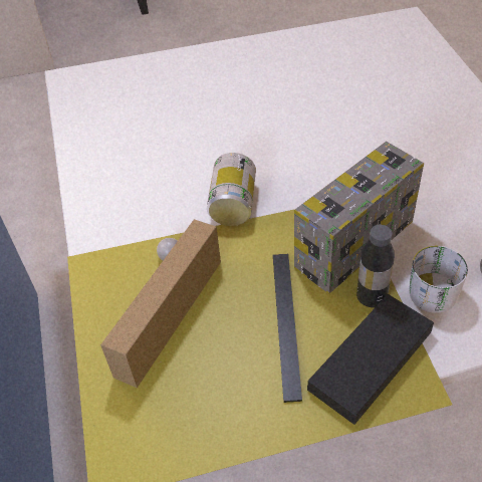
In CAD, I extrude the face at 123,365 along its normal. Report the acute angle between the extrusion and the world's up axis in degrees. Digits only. 90
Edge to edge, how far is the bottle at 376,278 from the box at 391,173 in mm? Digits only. 25
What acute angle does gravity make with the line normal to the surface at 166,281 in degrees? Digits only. 0
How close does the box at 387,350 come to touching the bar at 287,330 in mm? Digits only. 9
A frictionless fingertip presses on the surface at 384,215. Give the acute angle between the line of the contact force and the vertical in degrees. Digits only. 90
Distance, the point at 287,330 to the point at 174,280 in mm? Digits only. 182
